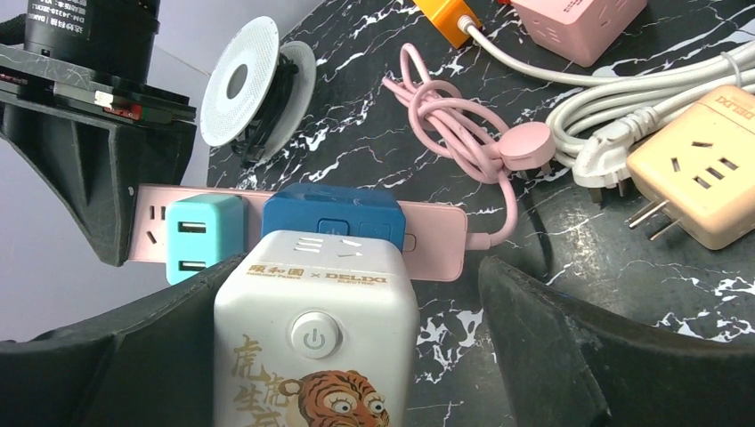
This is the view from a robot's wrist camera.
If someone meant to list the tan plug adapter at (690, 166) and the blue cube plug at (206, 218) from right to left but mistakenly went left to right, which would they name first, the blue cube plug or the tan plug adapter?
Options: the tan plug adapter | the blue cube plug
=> the blue cube plug
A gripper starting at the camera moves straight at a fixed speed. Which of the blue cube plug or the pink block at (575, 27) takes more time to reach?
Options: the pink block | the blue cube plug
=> the pink block
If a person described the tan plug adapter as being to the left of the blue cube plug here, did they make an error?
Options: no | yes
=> yes
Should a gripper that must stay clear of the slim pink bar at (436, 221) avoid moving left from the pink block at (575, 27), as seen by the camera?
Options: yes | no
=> yes
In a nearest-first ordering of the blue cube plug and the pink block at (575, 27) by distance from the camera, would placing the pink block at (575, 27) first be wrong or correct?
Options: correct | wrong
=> wrong
